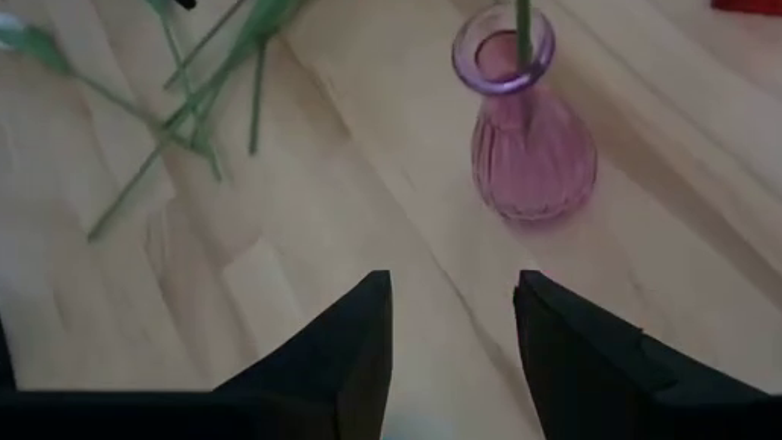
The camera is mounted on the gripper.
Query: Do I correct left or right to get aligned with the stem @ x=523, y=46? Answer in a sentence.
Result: Relative to the end effector, the stem @ x=523, y=46 falls on the right.
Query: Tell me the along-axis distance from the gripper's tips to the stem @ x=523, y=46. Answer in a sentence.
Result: Projected onto the approach axis, the distance from the fingertips to the stem @ x=523, y=46 comes to 6.4 cm.
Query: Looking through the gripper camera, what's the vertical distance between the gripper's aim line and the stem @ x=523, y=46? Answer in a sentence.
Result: In tool coordinates, the vertical delta from the gripper's pointing axis to the stem @ x=523, y=46 is 4.8 cm up.
